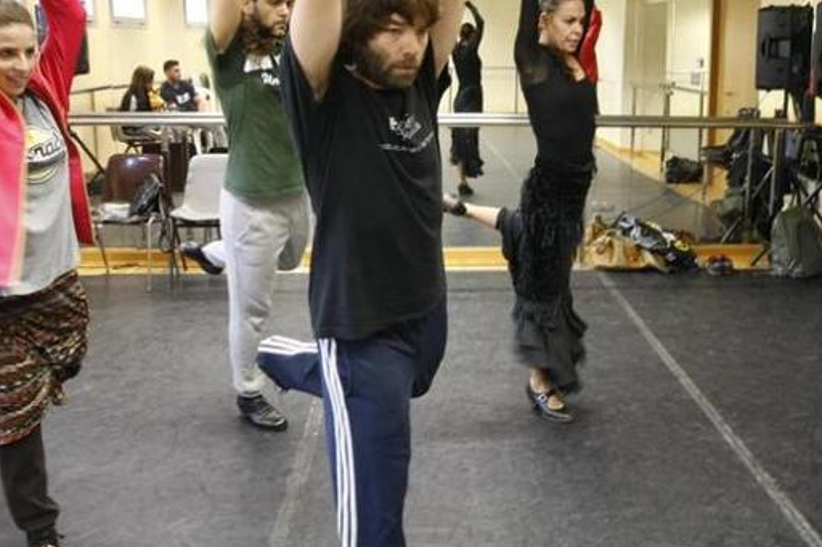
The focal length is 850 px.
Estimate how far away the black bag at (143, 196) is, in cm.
485.2
